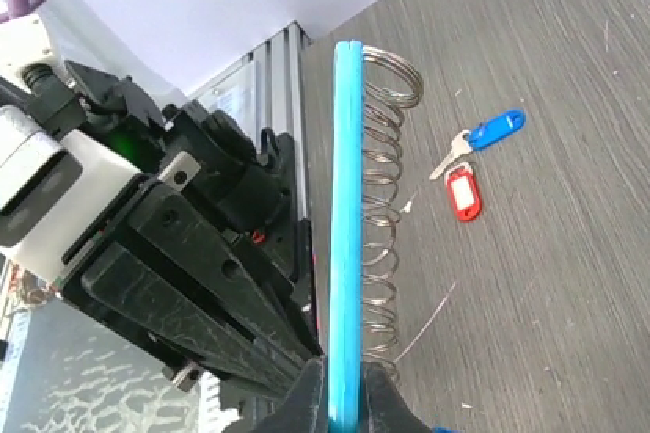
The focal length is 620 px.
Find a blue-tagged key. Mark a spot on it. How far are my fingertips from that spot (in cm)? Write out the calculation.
Where the fingertips would meet: pixel (345, 372), depth ≈ 14.9 cm
Blue-tagged key: pixel (507, 123), depth ≈ 49.7 cm
Ahead = object depth − fingertip depth = 49.7 − 14.9 = 34.8 cm
Right of the fingertips ≈ 12.6 cm
Down from the fingertips ≈ -16.0 cm
Straight-line distance = √(ahead² + right² + down²) = √(34.8² + 12.6² + (-16.0)²) = 40.3 cm
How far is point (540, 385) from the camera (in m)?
0.385
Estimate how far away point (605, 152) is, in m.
0.435
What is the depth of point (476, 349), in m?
0.422
